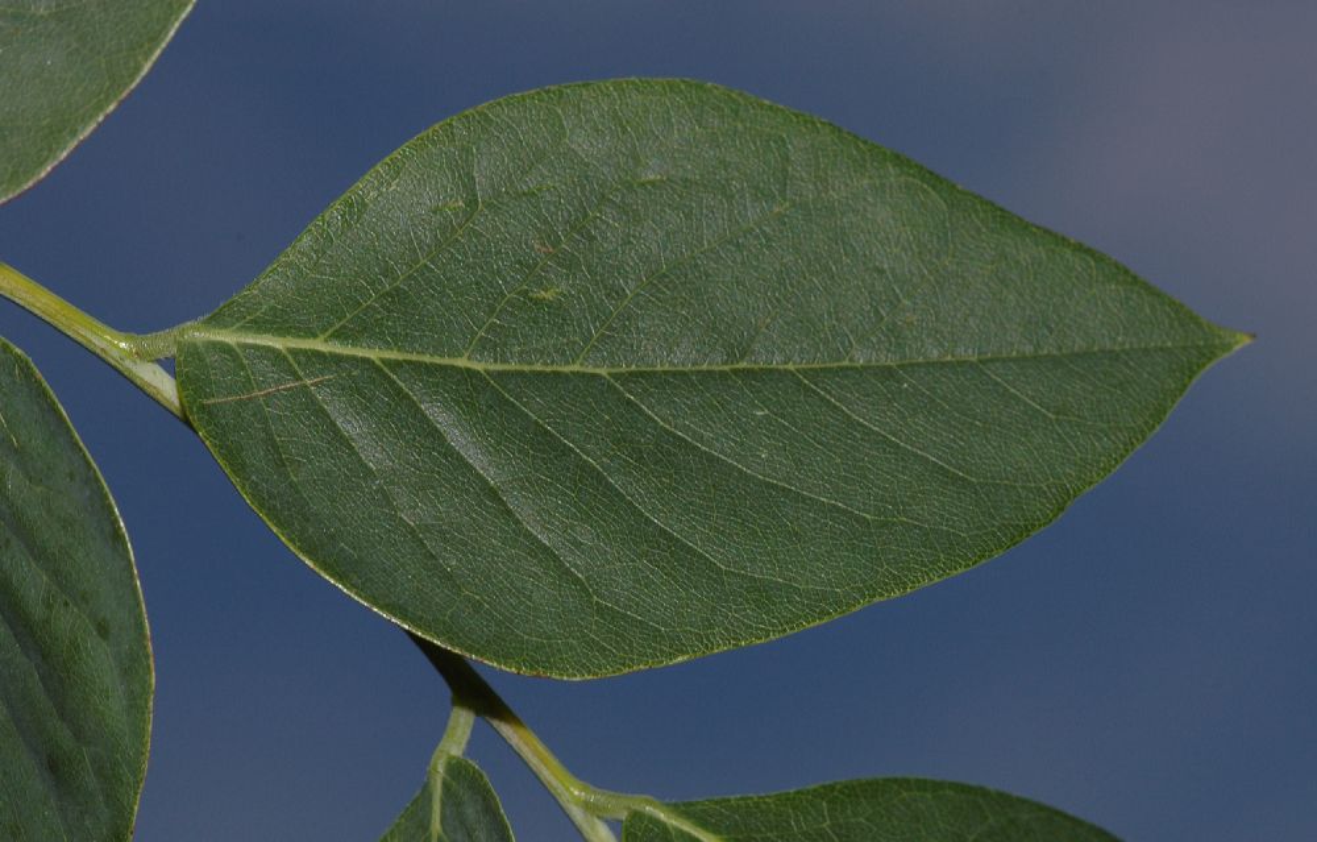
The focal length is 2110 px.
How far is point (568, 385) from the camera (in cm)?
12.9
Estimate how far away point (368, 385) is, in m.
0.130
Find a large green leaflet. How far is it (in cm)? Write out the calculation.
Location: (667, 381)
Edges: (185, 397), (1236, 341)
Apparent size = √((1236 - 185)² + (397 - 341)²) = 1052 px
Real size ≈ 6.4 cm
Depth = focal length · real size / apparent size = 2110 · 6.4 / 1052 = 12.8 cm
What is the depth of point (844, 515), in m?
0.128
